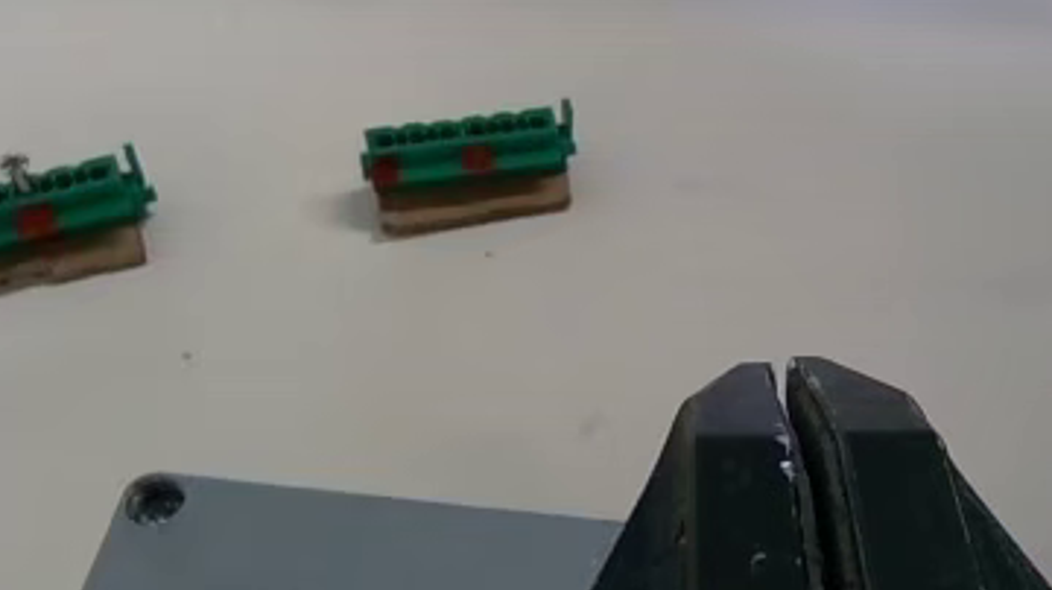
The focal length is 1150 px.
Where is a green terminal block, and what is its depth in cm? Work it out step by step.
Location: (518, 141)
Edge pixels: (362, 165), (570, 136)
Apparent span = sqrt((570 - 362)^2 + (165 - 136)^2) = 210 px
Actual span: about 4.6 cm
Depth = focal length * actual span / apparent span = 1150 * 4.6 / 210 = 25.2 cm
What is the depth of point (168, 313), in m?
0.24
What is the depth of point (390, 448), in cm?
21.8
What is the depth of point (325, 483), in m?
0.21
